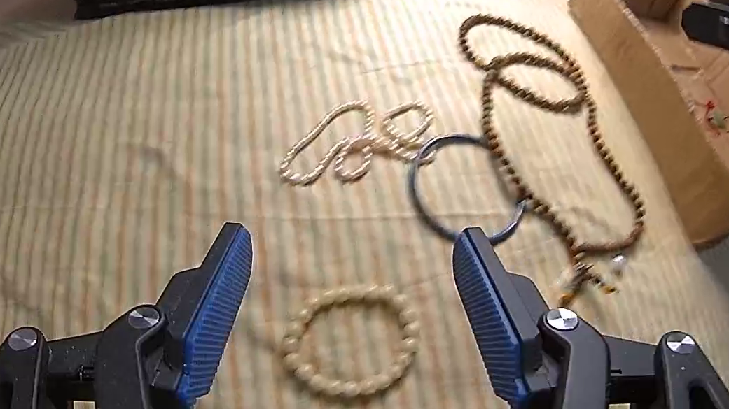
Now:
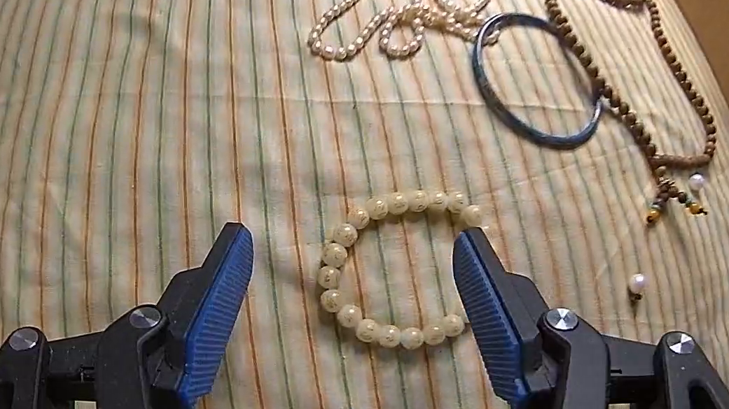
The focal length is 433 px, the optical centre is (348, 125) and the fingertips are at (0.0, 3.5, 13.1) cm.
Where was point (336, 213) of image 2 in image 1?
[296, 300]
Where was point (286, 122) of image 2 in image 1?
[261, 234]
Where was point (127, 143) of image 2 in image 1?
[146, 247]
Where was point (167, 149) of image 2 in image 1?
[175, 253]
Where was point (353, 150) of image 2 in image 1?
[311, 255]
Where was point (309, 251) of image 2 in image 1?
[276, 326]
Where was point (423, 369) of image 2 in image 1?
out of view
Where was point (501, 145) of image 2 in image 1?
[428, 248]
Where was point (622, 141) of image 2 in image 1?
[543, 235]
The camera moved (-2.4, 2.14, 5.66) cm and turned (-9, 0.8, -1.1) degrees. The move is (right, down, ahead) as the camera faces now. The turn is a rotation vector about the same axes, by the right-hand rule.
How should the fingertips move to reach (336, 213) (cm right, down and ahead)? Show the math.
Match in image 1: (296, 300)
Lens distortion: too large to triangulate
Depth by eye ~ 14.5 cm
Right of the camera = (x - centre x) * depth / focal length = (336 - 348) * 14.5 / 433 = -0.4 cm
Down from the camera = (y - centre y) * depth / focal length = (213 - 125) * 14.5 / 433 = 2.9 cm
From the fingertips = (right, down, depth) - fingertips = (-0.4, 2.9, 14.5) - (0.0, 3.5, 13.1) = (-0.4, -0.6, 1.4) cm
Between the fingers? no
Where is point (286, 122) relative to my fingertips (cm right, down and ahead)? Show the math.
Match in image 1: (261, 234)
Lens distortion: too large to triangulate
Depth by eye ~ 15.6 cm
Right of the camera = (x - centre x) * depth / focal length = (286 - 348) * 15.6 / 433 = -2.2 cm
Down from the camera = (y - centre y) * depth / focal length = (122 - 125) * 15.6 / 433 = -0.1 cm
From the fingertips = (right, down, depth) - fingertips = (-2.2, -0.1, 15.6) - (0.0, 3.5, 13.1) = (-2.2, -3.6, 2.5) cm
Between the fingers? no
